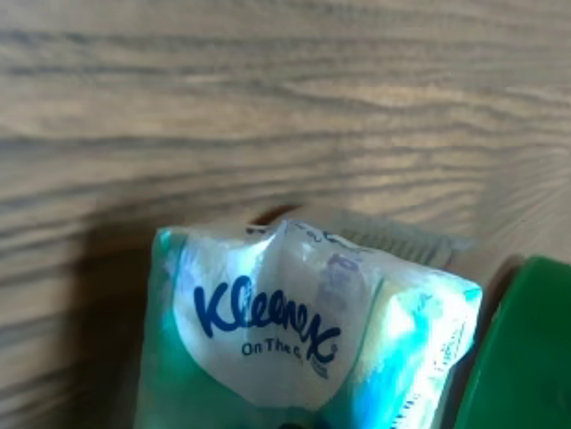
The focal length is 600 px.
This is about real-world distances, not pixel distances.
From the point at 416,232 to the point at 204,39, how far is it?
62 millimetres

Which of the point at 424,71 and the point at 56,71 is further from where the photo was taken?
the point at 424,71

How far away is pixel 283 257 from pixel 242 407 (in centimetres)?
2.4

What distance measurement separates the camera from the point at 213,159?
13.3cm

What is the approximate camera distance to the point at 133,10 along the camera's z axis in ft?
0.358

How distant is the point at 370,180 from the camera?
19.3 centimetres

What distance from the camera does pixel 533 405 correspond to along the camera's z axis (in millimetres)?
105

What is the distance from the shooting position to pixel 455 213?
0.267 m

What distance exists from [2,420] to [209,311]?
1.72 inches

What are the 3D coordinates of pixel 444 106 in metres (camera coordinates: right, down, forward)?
(0.062, -0.042, 0.230)

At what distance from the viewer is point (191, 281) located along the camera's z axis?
3.63 inches

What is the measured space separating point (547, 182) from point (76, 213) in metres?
0.371

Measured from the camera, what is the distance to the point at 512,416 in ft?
0.347

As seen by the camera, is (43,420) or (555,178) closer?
(43,420)

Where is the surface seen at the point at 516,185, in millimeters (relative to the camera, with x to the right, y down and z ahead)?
(136, -17, 344)

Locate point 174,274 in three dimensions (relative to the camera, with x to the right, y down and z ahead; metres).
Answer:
(-0.017, 0.009, 0.093)

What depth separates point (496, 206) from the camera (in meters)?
0.317

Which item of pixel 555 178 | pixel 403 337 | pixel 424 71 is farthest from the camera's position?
pixel 555 178

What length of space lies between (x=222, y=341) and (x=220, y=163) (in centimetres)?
5.3

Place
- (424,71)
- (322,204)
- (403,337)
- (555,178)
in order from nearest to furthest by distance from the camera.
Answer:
(403,337), (322,204), (424,71), (555,178)

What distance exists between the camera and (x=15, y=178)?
9.8 centimetres

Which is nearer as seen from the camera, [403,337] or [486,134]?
[403,337]

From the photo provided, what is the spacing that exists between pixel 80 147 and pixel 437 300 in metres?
0.065
